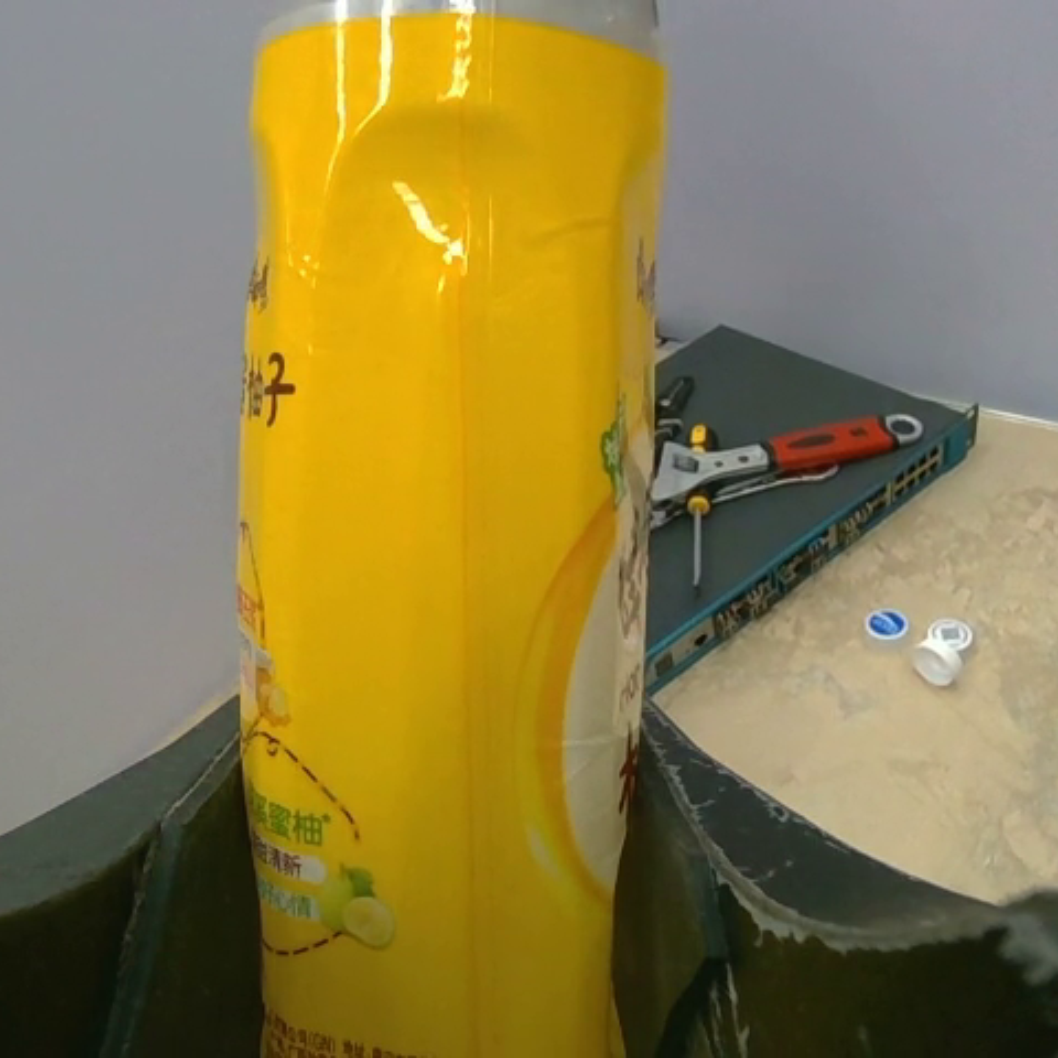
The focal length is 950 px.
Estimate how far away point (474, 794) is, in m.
0.095
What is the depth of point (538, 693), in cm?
9.6
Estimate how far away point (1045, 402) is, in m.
0.874
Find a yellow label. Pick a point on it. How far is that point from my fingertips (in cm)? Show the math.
Where the fingertips would meet: pixel (452, 690), depth ≈ 14.8 cm
Yellow label: pixel (457, 131), depth ≈ 8.9 cm
Forward = object depth - fingertip depth = 8.9 - 14.8 = -5.9 cm
Right of the fingertips ≈ 0.3 cm
Down from the fingertips ≈ -6.2 cm
Distance = sqrt(forward^2 + right^2 + down^2) = sqrt((-5.9)^2 + 0.3^2 + (-6.2)^2) = 8.6 cm
